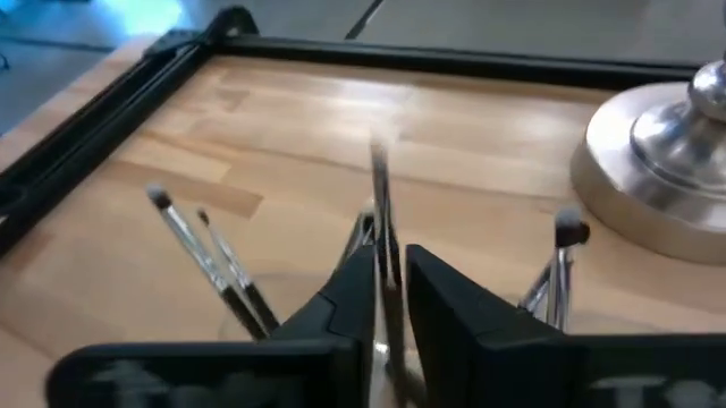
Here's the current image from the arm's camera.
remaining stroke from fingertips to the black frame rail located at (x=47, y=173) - 24.6 cm
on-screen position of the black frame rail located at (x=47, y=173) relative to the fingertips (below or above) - above
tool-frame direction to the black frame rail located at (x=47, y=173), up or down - down
